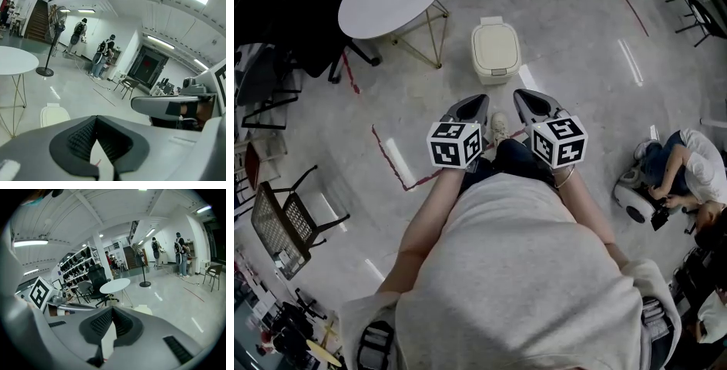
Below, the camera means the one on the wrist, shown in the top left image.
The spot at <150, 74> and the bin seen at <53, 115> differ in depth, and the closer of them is the bin seen at <53, 115>.
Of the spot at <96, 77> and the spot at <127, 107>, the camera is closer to the spot at <127, 107>.
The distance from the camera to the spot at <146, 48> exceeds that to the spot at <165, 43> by 2.2 metres.
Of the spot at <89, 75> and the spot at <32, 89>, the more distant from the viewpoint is the spot at <89, 75>.
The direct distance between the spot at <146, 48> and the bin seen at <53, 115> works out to 6.0 metres.
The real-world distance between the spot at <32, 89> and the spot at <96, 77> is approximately 2.1 metres.
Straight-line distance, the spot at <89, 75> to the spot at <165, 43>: 3.3 metres.
